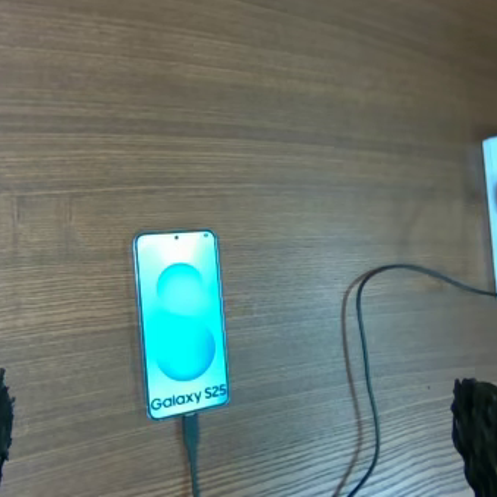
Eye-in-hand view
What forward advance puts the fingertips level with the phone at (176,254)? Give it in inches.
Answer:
About 10.6 inches along the axis.
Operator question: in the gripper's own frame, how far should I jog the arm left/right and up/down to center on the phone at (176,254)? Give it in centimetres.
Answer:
You'd move 5.2 centimetres to the left and 11.2 centimetres down.
